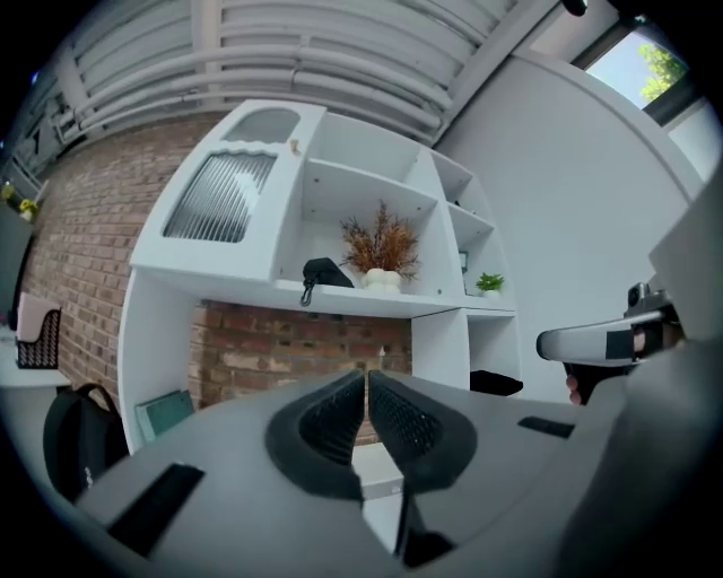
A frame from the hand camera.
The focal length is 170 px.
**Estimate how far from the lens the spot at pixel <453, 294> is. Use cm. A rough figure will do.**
38

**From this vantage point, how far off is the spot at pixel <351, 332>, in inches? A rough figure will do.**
23

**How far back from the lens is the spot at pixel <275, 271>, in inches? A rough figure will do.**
10

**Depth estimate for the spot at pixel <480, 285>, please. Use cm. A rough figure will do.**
51

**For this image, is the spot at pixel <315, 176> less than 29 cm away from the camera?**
no

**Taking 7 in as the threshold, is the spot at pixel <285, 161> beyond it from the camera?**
yes

